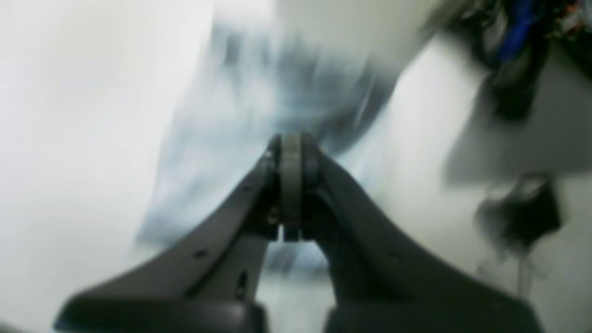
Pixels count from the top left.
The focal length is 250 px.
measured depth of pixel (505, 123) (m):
0.287
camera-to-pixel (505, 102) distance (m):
0.291
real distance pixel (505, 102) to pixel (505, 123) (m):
0.026
